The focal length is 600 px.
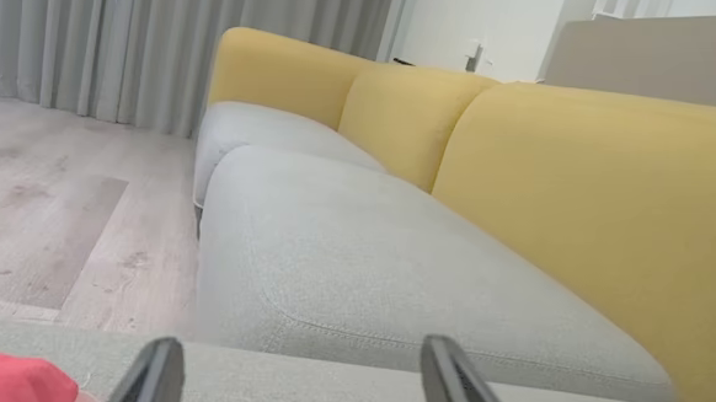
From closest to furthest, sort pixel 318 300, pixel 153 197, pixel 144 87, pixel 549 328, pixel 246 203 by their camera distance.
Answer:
pixel 318 300, pixel 549 328, pixel 246 203, pixel 153 197, pixel 144 87

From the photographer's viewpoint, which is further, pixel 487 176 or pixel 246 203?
pixel 487 176

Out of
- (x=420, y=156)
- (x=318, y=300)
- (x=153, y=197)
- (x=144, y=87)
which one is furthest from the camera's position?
(x=144, y=87)

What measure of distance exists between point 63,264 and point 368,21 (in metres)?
2.717

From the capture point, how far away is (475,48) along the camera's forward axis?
245.7 centimetres

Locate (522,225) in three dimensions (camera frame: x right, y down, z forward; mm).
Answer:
(333, 55, 1275)

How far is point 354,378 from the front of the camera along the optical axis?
16.12 inches

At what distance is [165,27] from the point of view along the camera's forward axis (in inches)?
133.97

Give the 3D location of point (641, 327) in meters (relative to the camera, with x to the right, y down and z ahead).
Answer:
(0.411, 0.186, 0.892)

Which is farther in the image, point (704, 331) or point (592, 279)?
point (592, 279)

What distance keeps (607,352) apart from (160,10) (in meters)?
3.215

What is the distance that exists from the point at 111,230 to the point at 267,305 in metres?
1.193

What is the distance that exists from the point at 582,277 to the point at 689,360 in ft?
0.861

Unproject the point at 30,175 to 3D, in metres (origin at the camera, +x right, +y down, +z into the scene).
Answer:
(-1.105, -0.094, 1.973)

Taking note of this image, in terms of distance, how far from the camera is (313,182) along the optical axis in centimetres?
116.5

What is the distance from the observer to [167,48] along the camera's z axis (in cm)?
342.9

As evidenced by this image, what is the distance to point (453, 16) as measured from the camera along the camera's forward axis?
8.937 feet

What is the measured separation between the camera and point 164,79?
3.450 metres

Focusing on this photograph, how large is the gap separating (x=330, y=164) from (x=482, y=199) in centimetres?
36.8

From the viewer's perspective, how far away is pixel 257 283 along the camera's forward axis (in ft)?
2.224

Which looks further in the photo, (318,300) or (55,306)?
(55,306)

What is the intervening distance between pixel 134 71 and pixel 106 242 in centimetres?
211.2

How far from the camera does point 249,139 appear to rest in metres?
1.695
